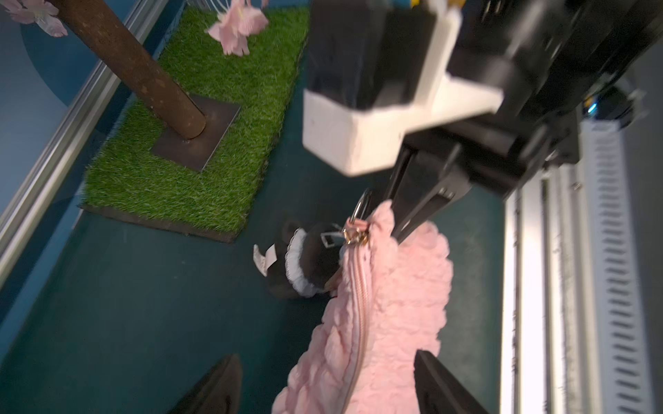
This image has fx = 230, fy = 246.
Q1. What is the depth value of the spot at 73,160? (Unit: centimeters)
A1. 41.6 centimeters.

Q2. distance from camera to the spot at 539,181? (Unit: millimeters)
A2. 289 millimeters.

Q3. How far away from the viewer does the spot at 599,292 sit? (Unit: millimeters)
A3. 247 millimeters.

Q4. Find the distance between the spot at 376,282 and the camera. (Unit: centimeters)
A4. 14.1 centimeters.

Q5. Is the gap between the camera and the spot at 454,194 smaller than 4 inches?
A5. No.

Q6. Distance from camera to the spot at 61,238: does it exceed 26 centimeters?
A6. Yes.

